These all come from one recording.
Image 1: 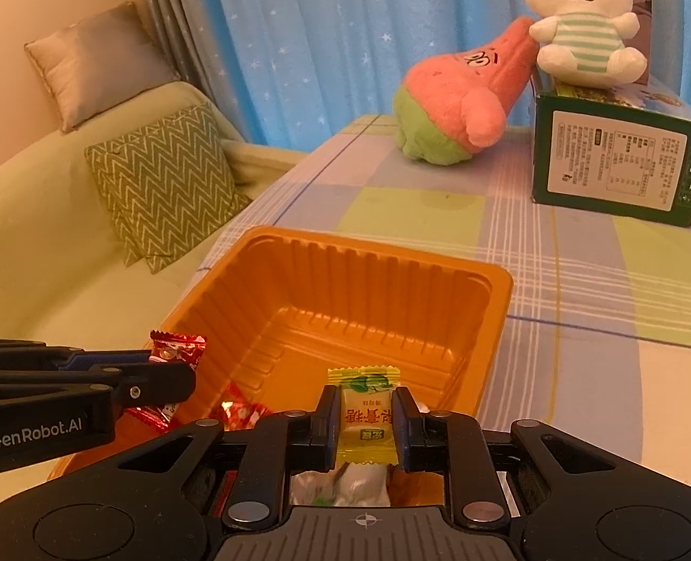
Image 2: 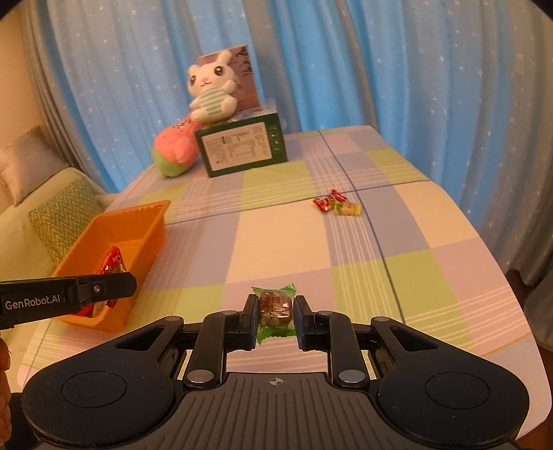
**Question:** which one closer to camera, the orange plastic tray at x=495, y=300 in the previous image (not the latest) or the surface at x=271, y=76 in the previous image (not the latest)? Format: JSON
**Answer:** {"answer": "orange plastic tray at x=495, y=300 in the previous image (not the latest)"}

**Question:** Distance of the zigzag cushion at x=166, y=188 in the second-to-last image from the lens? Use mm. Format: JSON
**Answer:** {"answer_mm": 1013}

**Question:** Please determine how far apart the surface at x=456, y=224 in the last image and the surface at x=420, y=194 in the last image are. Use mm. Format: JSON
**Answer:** {"answer_mm": 99}

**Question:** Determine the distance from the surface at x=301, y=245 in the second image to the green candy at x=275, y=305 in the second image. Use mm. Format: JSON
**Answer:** {"answer_mm": 258}

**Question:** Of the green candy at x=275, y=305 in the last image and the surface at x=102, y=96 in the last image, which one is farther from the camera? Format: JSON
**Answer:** {"answer": "surface at x=102, y=96 in the last image"}

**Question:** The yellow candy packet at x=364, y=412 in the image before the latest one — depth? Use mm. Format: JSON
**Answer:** {"answer_mm": 138}

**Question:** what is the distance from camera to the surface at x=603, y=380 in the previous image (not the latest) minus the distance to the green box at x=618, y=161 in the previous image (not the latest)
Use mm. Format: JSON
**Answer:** {"answer_mm": -92}

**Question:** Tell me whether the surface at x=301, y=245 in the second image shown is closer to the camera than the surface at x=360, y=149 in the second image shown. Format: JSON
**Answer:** {"answer": true}

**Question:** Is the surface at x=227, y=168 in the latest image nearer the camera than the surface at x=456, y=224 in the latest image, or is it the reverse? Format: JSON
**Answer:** {"answer": "surface at x=456, y=224 in the latest image"}

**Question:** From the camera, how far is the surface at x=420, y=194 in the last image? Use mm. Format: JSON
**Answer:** {"answer_mm": 419}

